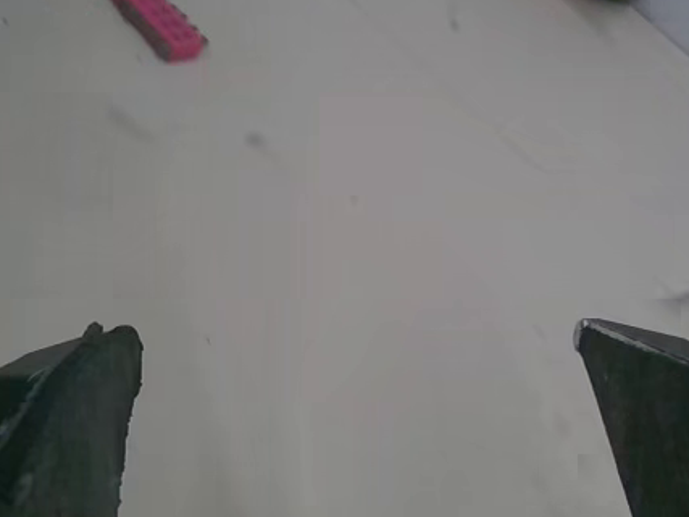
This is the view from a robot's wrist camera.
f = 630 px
(1) How far from the camera would you say the spot at <81, 424> is? Report lengths in inches. Round it.
Solution: 3 inches
(2) Checking: how far is the spot at <87, 383> from my camera right now? Report lengths in inches. Round it.
Solution: 3 inches
(3) Depth reading at the spot at <552, 7>? Report lengths in inches. Round it.
Solution: 21 inches
(4) depth check: the spot at <249, 425> vs the spot at <265, 155>, which is farther
Solution: the spot at <265, 155>
(5) Figure out whether the spot at <305, 514> or the spot at <15, 404> is nearer the camera.
Solution: the spot at <15, 404>
(6) Checking: how far is the spot at <552, 7> from the spot at <265, 155>? Report lengths in inches. Round it.
Solution: 15 inches
(7) Distance from the spot at <15, 404> to the spot at <249, 425>? Report lengths in inches. Round it.
Solution: 4 inches
